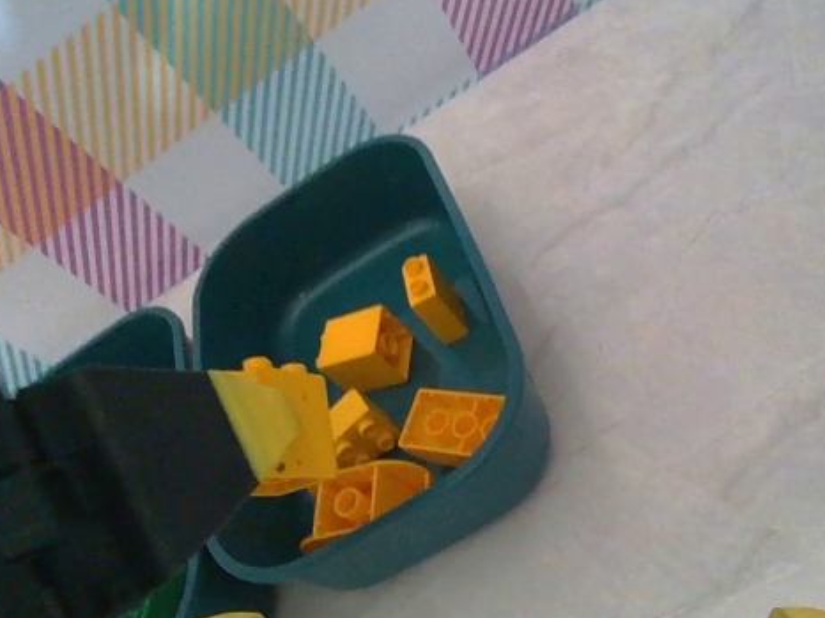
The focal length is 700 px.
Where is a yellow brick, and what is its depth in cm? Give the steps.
Pixel: (434, 301)
Edges: (405, 260), (460, 337)
Span in the image = sqrt((460 - 405)**2 + (337 - 260)**2) = 95 px
Real span ~ 5.0 cm
Depth = focal length * real span / span in the image = 700 * 5.0 / 95 = 36.8 cm
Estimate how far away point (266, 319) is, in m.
0.44
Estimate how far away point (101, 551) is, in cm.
17.4
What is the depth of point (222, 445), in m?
0.20
